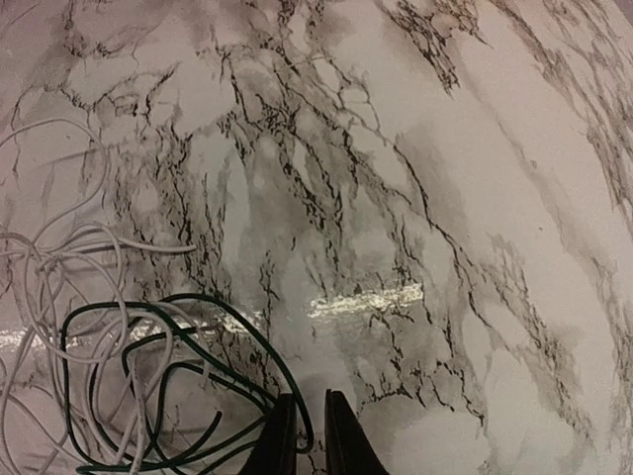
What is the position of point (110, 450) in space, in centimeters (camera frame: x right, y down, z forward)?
(-7.9, 8.6, 10.1)

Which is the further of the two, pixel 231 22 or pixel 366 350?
pixel 231 22

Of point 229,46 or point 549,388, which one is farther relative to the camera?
point 229,46

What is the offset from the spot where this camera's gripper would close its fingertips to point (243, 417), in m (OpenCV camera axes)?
(-0.024, 0.014, 0.016)

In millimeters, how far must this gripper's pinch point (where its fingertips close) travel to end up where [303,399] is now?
20

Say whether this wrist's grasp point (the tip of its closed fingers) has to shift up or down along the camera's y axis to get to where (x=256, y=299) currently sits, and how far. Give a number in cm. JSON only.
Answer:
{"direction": "up", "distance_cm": 2.9}

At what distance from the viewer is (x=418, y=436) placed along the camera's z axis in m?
0.111

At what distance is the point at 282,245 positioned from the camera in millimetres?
125

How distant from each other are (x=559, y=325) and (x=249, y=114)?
16.9 cm

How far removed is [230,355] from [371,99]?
0.121 metres

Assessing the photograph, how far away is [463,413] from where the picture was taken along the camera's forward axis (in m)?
0.114

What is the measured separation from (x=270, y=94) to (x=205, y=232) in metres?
0.066

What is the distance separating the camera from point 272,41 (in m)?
0.148

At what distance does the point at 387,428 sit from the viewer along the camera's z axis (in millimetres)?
111

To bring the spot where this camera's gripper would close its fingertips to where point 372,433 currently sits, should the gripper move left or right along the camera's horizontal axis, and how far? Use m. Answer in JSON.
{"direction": "right", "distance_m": 0.023}

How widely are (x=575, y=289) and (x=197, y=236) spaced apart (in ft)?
0.569

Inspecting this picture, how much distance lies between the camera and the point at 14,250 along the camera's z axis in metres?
0.116

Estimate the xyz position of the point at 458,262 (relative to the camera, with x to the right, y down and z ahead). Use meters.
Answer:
(0.060, 0.011, 0.128)

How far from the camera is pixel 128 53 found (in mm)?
143

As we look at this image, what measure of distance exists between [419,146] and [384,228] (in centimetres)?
4.1

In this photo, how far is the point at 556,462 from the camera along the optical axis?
0.109 meters

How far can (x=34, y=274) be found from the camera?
0.375 feet

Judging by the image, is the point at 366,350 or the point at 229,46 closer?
the point at 366,350

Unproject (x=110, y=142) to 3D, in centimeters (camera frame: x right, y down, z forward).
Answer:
(-8.8, -4.1, 13.0)
